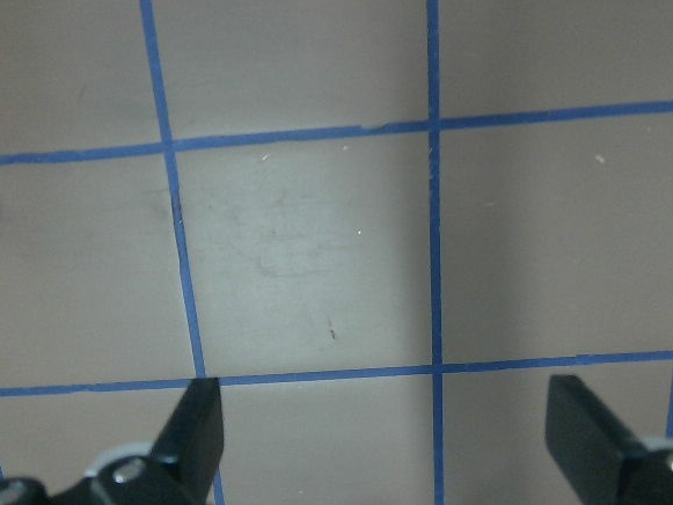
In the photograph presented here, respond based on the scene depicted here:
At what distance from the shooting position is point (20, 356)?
555 mm

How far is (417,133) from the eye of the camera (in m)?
0.479

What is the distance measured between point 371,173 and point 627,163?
0.752 ft

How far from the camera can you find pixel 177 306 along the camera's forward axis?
534 millimetres

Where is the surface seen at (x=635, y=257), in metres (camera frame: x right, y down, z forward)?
(0.281, 0.005, 0.505)

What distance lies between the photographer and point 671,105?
1.528 feet

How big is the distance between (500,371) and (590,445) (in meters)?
0.446

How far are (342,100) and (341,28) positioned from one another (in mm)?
58

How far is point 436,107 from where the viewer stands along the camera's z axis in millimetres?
472

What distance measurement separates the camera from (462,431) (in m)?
0.565

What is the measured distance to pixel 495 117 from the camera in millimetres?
473

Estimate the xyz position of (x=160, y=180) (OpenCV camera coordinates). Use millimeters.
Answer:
(-161, -66, 498)

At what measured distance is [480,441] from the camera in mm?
567

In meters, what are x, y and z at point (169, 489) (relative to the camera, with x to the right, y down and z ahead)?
(-0.029, 0.041, 0.095)

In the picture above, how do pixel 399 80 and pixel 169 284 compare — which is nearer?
pixel 399 80

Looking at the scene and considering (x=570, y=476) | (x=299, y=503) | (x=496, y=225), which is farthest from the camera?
(x=299, y=503)

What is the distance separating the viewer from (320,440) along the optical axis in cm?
57.3

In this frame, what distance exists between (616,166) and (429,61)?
19.3 centimetres

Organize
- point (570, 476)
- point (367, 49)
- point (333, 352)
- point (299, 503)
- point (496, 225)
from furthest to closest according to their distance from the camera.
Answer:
point (299, 503) → point (333, 352) → point (496, 225) → point (367, 49) → point (570, 476)

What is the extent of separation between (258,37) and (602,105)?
303 millimetres

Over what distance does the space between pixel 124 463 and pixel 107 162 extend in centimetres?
44.8

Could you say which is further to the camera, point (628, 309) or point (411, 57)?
point (628, 309)

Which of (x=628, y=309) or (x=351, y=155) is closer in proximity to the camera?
(x=351, y=155)
